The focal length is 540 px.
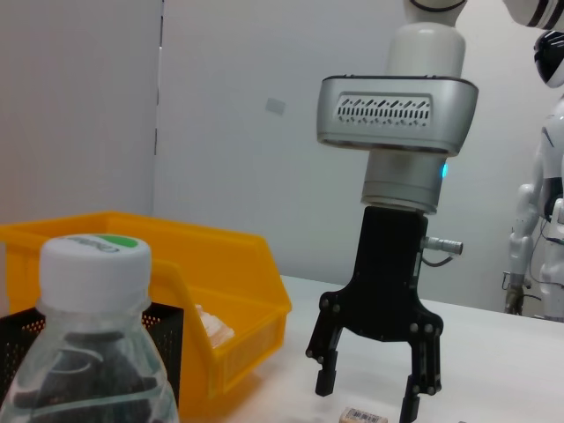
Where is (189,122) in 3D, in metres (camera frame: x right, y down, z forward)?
(-0.139, -0.148, 0.865)

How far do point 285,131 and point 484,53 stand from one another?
1.82 meters

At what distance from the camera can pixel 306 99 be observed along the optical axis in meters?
0.82

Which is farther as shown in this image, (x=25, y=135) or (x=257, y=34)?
(x=257, y=34)

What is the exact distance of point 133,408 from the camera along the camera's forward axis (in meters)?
0.16

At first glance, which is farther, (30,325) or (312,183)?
(312,183)

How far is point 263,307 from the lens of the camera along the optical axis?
1.603 feet

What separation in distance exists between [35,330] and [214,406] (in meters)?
0.17

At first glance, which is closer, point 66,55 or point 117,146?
point 66,55

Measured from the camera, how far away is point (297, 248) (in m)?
0.85

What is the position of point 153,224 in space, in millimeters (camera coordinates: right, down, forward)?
(-122, 11, 535)

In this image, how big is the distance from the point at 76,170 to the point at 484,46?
2.12 metres

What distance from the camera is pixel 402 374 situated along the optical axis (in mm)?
513

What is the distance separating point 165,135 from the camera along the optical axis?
877 mm

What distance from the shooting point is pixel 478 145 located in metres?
2.40

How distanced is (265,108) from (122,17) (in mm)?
241

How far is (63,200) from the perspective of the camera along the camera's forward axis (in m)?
0.65

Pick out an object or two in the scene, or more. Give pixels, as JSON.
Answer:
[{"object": "paper ball", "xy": [211, 325]}]
